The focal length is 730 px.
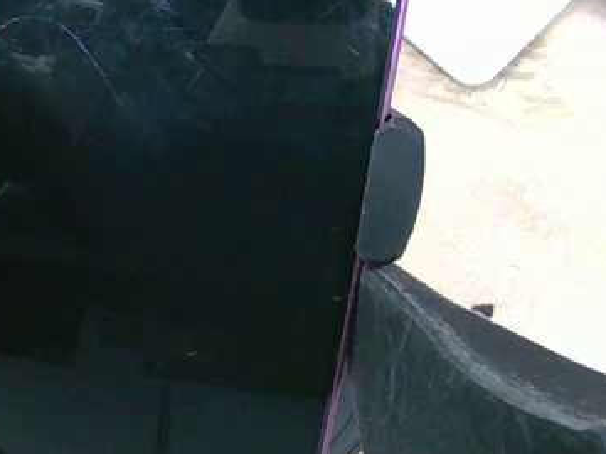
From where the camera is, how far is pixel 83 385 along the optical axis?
13.6 centimetres

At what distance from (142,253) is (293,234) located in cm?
2.7

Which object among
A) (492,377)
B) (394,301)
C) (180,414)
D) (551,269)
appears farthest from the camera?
(551,269)

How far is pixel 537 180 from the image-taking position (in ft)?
1.03

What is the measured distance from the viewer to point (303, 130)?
0.12 metres

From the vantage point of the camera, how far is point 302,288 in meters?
0.13

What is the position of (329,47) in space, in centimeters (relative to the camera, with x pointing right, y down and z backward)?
(0.4, -2.9, -11.8)

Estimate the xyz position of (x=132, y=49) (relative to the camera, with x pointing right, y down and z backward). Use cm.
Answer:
(-2.8, -2.9, -11.7)

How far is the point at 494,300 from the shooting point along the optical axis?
1.016ft

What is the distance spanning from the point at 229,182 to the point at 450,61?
0.21 metres

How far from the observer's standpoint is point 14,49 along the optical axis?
0.12 m

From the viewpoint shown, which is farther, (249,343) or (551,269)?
(551,269)

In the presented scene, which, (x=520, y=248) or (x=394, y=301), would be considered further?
(x=520, y=248)

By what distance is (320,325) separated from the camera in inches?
5.28

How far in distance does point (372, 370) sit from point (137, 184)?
5.1cm

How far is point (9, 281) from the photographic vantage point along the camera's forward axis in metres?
0.13

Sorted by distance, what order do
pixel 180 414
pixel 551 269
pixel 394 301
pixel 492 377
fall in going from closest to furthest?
pixel 492 377
pixel 394 301
pixel 180 414
pixel 551 269

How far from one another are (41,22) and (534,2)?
251 mm

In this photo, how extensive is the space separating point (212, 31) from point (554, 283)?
0.23 m

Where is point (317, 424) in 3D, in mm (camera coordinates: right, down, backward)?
(2, 37, -142)

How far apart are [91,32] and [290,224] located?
0.05 meters

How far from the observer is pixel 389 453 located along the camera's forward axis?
0.403 ft
